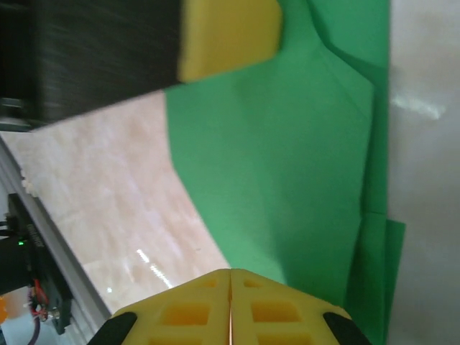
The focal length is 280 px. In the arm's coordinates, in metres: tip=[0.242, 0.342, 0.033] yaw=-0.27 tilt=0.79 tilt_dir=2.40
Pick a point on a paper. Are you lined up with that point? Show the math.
Paper: pixel (287, 158)
Where the gripper would land if lowered vertically: (267, 262)
Error right in the image ≈ 0.009 m
Error up in the image ≈ 0.041 m
Image right, in the arm's axes = (cos(yaw), sin(yaw)) = (cos(-0.27), sin(-0.27)) = (0.964, -0.267)
Image up, in the arm's axes = (-sin(yaw), cos(yaw)) = (0.267, 0.964)
Move = error right × image right + error up × image up = 0.009 × (0.964, -0.267) + 0.041 × (0.267, 0.964) = (0.020, 0.037) m
Target = tip + move = (0.242, 0.342) + (0.020, 0.037) = (0.262, 0.379) m
Distance to move = √(0.020² + 0.037²) = 0.042 m
Lined up (within 0.02 m)? 0.042 ≥ 0.02, so no
